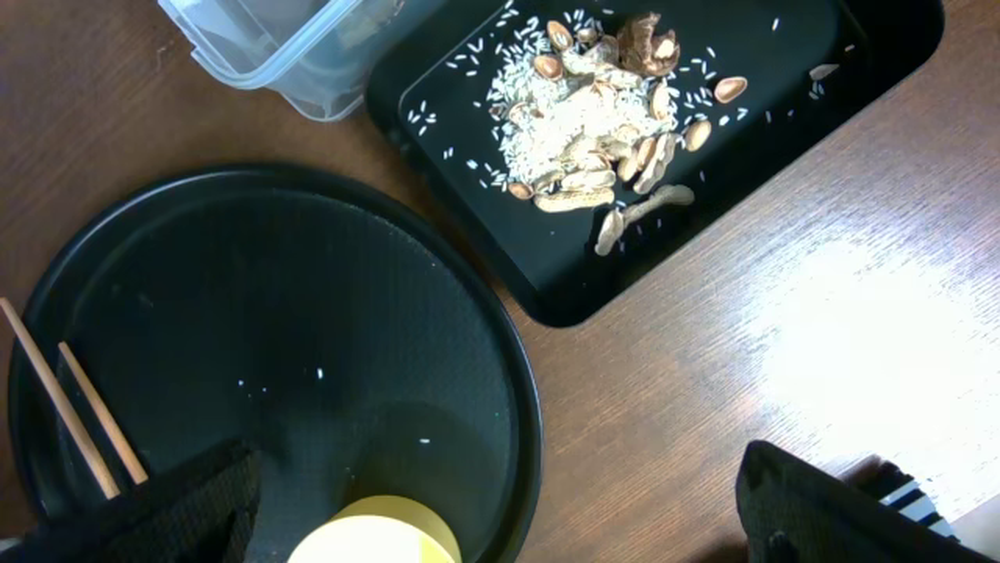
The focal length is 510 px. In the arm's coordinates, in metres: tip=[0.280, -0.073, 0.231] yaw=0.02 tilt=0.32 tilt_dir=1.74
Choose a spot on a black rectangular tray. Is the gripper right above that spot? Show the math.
Black rectangular tray: at (877, 36)
Going straight down, the gripper lands at: (514, 299)
Error right in the picture ≈ 0.208 m
Error up in the picture ≈ 0.155 m
Picture right, in the arm's axes = (cos(yaw), sin(yaw)) = (cos(0.02), sin(0.02)) = (1.000, 0.020)
Picture up, in the arm's axes = (-sin(yaw), cos(yaw)) = (-0.020, 1.000)
Move = error right × picture right + error up × picture up = 0.208 × (1.000, 0.020) + 0.155 × (-0.020, 1.000) = (0.205, 0.159) m
New position = tip + move = (0.280, -0.073) + (0.205, 0.159) = (0.485, 0.086) m
Length of the move = √(0.205² + 0.159²) = 0.259 m
Lined up (within 0.02 m)? 0.259 ≥ 0.02, so no
